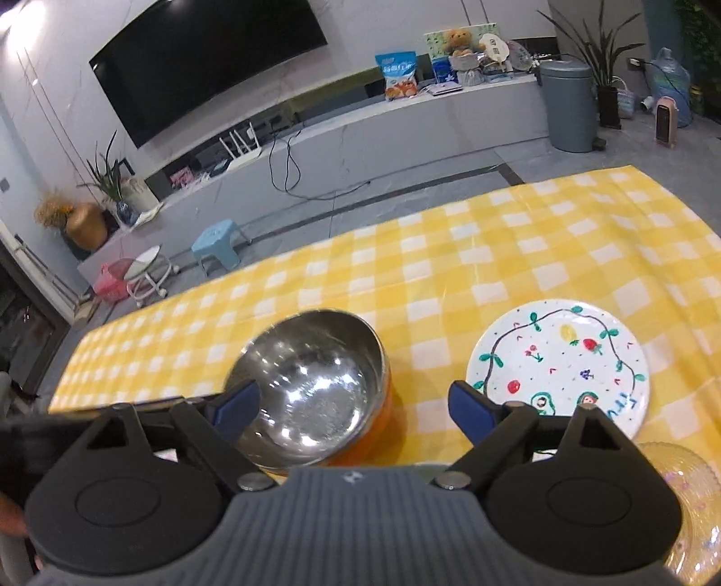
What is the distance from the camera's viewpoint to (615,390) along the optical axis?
18.5 centimetres

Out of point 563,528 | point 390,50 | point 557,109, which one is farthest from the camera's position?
point 390,50

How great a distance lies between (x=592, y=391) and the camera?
0.19m

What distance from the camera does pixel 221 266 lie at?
1447mm

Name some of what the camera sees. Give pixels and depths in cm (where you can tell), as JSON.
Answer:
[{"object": "grey bin", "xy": [568, 106], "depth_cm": 100.4}, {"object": "yellow checked tablecloth", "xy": [451, 253], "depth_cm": 35.6}, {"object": "white painted plate", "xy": [559, 365], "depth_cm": 21.9}, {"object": "clear glass dish", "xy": [685, 501]}]

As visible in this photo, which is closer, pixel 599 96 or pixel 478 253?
pixel 478 253

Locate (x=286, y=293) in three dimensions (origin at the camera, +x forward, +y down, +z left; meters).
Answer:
(0.413, -0.013, 0.085)

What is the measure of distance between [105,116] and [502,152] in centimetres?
218.5

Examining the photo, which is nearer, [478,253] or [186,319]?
[478,253]

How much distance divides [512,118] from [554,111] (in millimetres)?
211

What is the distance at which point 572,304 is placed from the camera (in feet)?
0.80

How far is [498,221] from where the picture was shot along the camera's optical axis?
1.198ft

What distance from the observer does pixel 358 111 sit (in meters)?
1.42

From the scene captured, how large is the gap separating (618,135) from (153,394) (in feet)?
6.36

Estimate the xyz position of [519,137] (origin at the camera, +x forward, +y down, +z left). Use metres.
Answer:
(1.303, -0.775, -0.761)

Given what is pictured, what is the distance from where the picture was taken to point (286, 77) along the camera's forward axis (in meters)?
1.37

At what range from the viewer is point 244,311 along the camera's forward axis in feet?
1.38

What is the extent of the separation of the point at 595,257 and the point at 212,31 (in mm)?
1744
